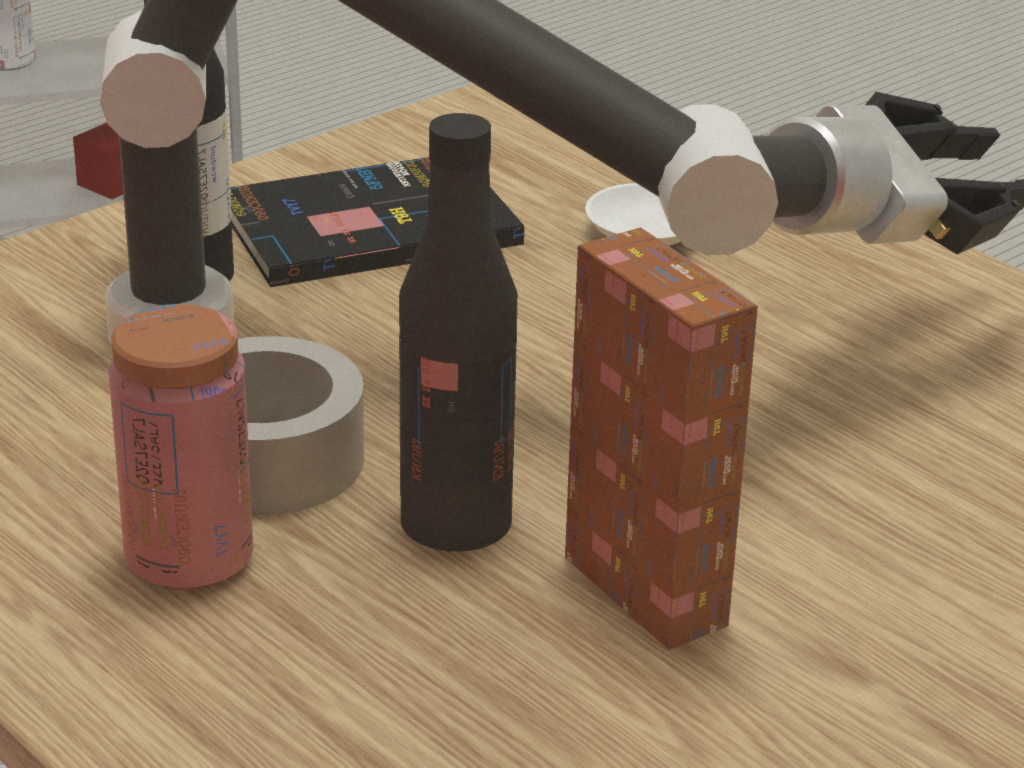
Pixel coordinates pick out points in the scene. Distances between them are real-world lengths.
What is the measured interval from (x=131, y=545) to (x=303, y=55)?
120.52 inches

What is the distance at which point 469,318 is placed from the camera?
3.565 feet

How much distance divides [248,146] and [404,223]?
92.63 inches

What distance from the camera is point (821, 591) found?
113.5cm

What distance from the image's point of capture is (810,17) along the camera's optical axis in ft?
14.135

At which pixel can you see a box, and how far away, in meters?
[657, 433], 1.044 meters

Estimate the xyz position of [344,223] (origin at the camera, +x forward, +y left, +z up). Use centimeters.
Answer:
(144.6, 11.0, 10.5)

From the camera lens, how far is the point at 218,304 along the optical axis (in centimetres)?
131.2

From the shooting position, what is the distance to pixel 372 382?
1.303 meters

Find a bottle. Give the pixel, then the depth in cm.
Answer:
(457,354), 109.6 cm

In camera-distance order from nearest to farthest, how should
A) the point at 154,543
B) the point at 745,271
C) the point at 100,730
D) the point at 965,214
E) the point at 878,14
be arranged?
the point at 100,730 → the point at 154,543 → the point at 965,214 → the point at 745,271 → the point at 878,14

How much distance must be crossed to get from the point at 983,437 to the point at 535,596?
0.997 ft

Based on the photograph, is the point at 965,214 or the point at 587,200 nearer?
the point at 965,214

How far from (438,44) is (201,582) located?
309 millimetres

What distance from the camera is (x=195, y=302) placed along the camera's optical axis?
4.295 feet

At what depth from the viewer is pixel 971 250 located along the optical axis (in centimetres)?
146.3

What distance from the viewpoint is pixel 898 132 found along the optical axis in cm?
126.2

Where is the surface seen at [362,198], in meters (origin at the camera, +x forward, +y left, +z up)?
(1.478, 0.100, 0.125)

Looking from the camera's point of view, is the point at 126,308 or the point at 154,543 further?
the point at 126,308
